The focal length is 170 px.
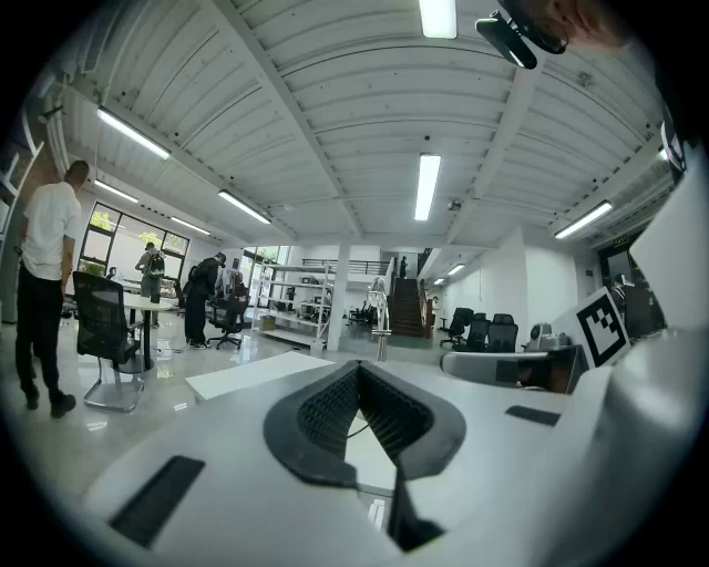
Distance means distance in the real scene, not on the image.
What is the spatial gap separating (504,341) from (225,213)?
232.79 inches

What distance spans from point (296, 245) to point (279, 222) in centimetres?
93.0

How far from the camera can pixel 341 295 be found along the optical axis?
3.744 meters

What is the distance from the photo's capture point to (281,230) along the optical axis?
12.409ft

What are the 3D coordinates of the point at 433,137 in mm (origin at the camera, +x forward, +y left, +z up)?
(1336, -815, 1520)

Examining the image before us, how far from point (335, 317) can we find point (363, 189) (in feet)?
8.554

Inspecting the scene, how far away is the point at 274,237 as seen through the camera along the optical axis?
447.2 centimetres

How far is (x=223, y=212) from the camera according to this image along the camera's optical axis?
311.6 centimetres

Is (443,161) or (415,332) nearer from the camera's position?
(443,161)

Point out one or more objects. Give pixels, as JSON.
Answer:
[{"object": "pole", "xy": [383, 328]}]

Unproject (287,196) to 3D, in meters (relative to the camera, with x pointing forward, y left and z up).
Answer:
(2.677, 1.229, 1.534)

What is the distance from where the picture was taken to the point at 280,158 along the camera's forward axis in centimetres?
183.0

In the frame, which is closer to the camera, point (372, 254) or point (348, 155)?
point (348, 155)

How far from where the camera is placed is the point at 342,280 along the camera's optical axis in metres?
3.807

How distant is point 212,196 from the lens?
252.6cm

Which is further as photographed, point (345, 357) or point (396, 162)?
point (345, 357)

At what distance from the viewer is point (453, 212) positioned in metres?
2.520

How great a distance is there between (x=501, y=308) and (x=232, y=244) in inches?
296.93
